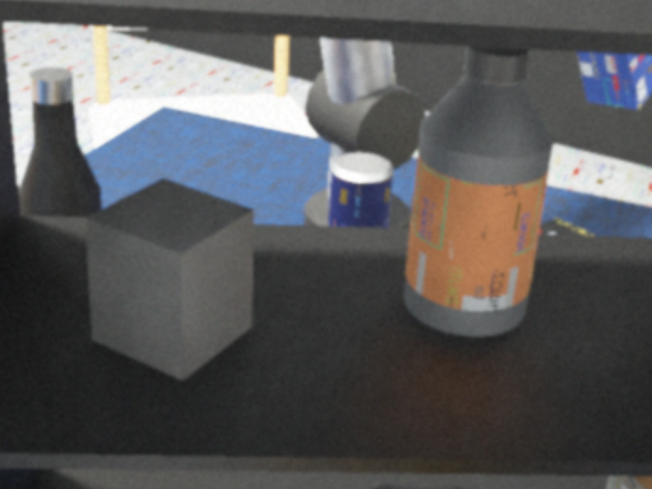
The bottle at x=478, y=199: more than 8 inches from the lens or not?
A. Yes
B. No
Answer:
A
Work out how far the block at x=171, y=276 is from the camera's viewpoint.
A. 17.0 inches
B. 34.5 inches
Answer:
A
What's the distance to the surface at x=338, y=482 from the camera position?
A. 26.5 inches
B. 91.8 inches
C. 49.3 inches
Answer:
A
Give me the range from the camera to the surface at x=484, y=55.
A. 17.6 inches
B. 12.5 inches
Answer:
A
From where this photo was taken, how far away is the surface at x=205, y=414?
A. 33.9 inches
B. 17.1 inches
C. 67.0 inches
D. 132.5 inches
Answer:
B
How far away does the surface at x=148, y=296 sit from the point where this was shot?
A. 17.5 inches
B. 9.4 inches
C. 32.7 inches
D. 5.1 inches
Answer:
A
Is the surface at x=304, y=145 nearer the camera than the surface at x=443, y=362 is?
A. Yes
B. No
Answer:
B
the depth at the surface at x=317, y=175?
A. 19.3 inches
B. 66.3 inches
C. 44.0 inches
D. 29.2 inches
Answer:
C
